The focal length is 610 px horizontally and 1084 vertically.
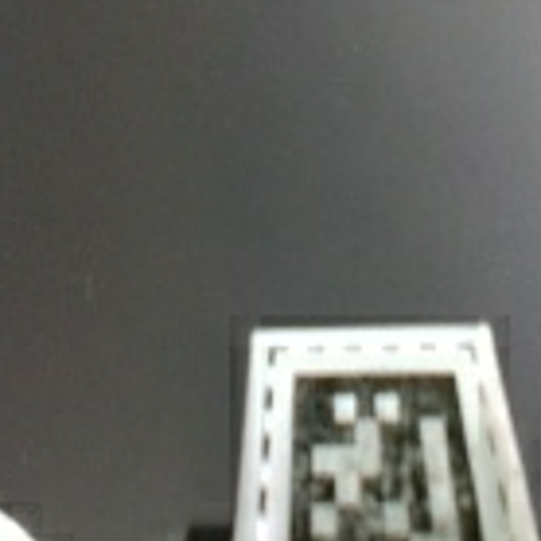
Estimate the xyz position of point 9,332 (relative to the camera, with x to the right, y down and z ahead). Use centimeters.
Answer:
(-8.7, 1.2, 21.7)

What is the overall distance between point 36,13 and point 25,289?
0.169 feet

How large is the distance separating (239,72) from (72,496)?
0.340 feet

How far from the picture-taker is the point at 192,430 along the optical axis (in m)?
0.209

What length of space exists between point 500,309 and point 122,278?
0.393 ft

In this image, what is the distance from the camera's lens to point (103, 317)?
20.9cm

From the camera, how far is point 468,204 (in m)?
0.178

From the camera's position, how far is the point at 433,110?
176 mm

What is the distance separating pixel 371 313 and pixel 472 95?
48mm

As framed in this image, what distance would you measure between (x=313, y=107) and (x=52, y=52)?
82mm

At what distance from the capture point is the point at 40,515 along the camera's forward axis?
226 millimetres

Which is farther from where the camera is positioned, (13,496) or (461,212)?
(13,496)

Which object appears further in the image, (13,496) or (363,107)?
(13,496)

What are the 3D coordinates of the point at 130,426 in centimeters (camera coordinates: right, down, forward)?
(-4.7, 2.9, 21.3)

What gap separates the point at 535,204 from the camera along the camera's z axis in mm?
174

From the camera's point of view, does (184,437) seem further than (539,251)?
Yes

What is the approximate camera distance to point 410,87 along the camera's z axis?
6.96 inches

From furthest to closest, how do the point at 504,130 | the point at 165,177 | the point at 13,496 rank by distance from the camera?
the point at 13,496 → the point at 165,177 → the point at 504,130

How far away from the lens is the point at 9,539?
0.230 m

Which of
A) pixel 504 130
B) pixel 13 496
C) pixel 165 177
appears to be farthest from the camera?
pixel 13 496

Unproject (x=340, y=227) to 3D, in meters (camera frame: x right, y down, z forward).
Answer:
(0.022, -0.007, 0.187)

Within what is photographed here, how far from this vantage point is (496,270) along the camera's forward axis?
0.588 ft
